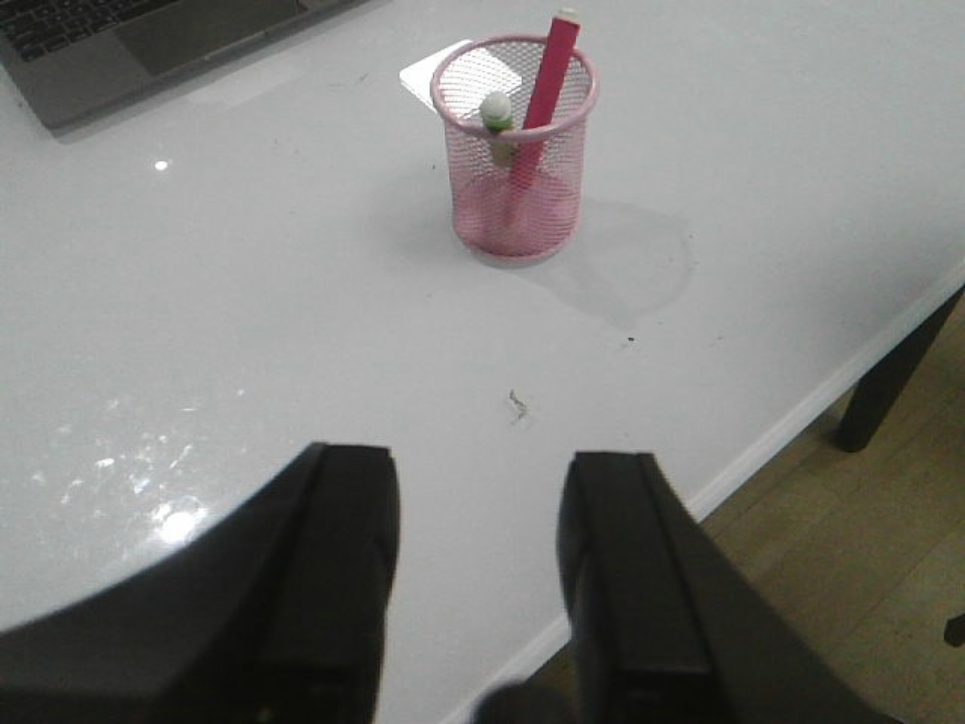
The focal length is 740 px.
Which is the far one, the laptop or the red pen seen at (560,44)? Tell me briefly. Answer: I'd go with the laptop.
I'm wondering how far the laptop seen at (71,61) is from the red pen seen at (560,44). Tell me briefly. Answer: That's roughly 0.412 meters.
